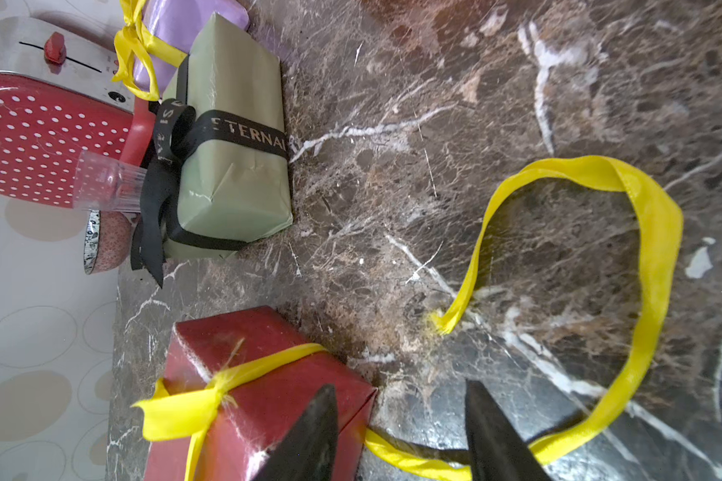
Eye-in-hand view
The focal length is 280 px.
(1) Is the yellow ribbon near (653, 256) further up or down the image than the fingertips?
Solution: up
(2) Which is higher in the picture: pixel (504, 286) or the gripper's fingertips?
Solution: pixel (504, 286)
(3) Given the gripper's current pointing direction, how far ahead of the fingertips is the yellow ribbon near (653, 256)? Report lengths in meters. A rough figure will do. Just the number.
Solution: 0.03
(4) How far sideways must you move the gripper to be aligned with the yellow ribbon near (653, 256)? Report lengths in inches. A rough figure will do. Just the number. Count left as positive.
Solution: -4
